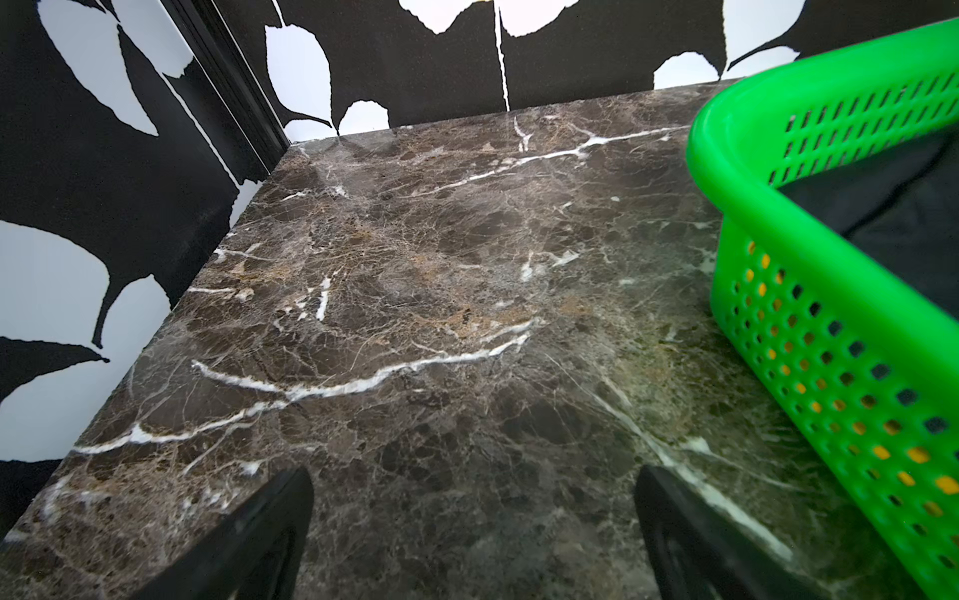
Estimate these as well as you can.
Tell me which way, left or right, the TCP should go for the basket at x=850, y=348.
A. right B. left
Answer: A
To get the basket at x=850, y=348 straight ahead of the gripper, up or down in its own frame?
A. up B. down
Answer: A
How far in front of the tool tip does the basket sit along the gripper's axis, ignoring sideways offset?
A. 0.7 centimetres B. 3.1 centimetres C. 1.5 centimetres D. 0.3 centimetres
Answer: B
